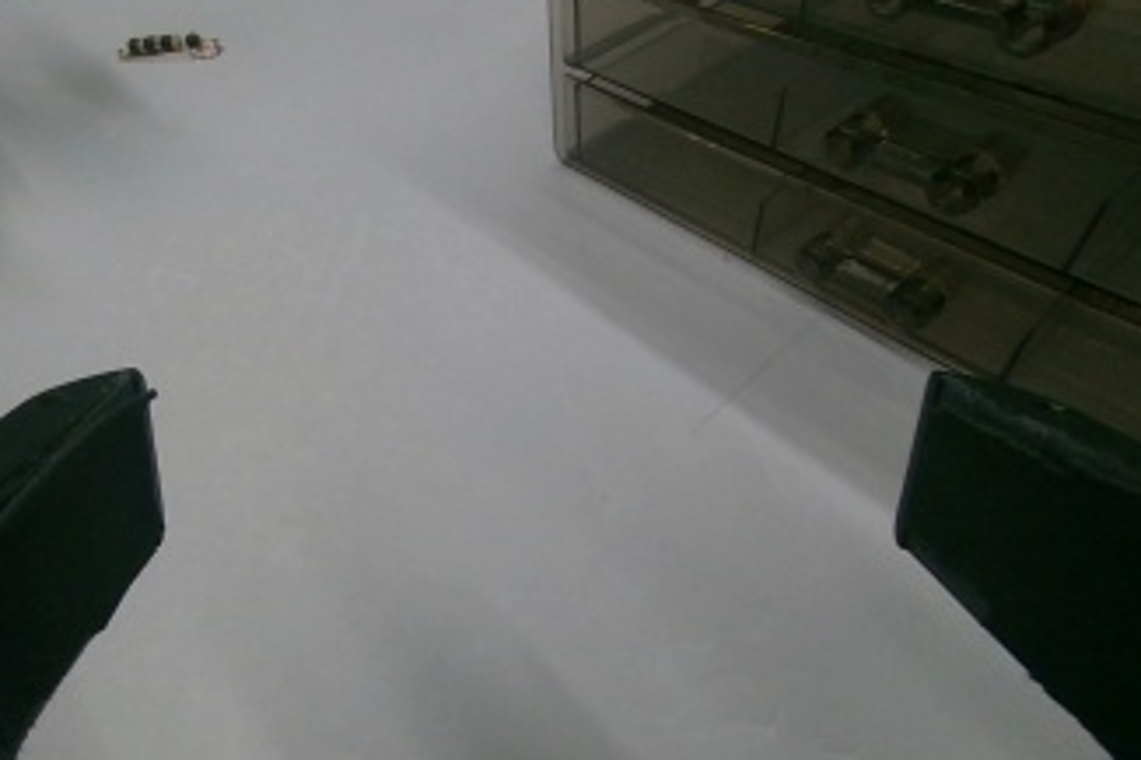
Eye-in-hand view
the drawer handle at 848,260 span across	0.013 metres
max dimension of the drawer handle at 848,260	0.034 metres
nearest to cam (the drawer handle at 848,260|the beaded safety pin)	the drawer handle
